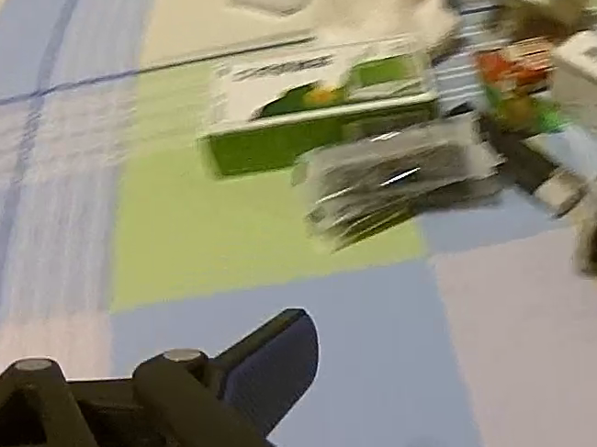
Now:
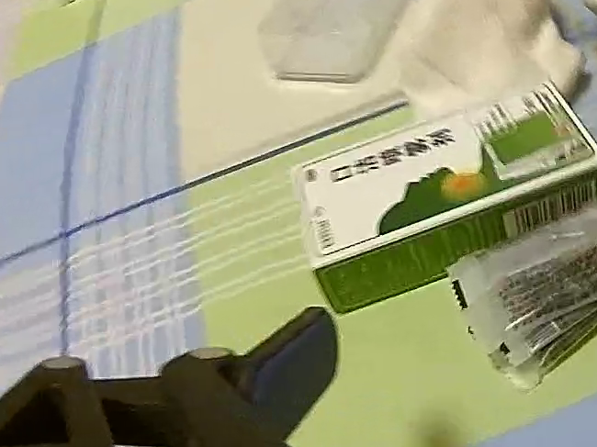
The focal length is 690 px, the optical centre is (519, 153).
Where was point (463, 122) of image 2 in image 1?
[345, 53]
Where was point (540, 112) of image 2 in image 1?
[400, 55]
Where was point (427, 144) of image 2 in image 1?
[314, 64]
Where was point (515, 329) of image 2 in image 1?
[326, 203]
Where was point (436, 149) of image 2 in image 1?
[318, 68]
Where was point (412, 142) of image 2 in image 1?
[304, 61]
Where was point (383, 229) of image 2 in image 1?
[256, 116]
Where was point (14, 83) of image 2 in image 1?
out of view
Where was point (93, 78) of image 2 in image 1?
out of view
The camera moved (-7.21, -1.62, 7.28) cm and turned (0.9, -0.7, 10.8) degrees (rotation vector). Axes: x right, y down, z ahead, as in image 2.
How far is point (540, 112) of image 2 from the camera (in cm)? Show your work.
Match in image 1: (400, 55)
Lens distortion: small
Without the rotation = (400, 55) rotated by (-0.9, 0.7, -10.8) degrees = (394, 89)
Shift in x = 394 - 540 = -146 px
Pixels from centre = 394 - 519 = -125 px
Depth = (focal length * move right - pixels from centre * move ahead) / shift = (690 * (-7.21) - (-125) * 7.28) / (-146) = (-4974.9 - (-910)) / (-146) = -4064.9 / (-146) = 27.8 cm
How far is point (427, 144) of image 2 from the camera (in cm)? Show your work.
Match in image 1: (314, 64)
Lens distortion: too large to triangulate
Depth by eye ≈ 26.8 cm
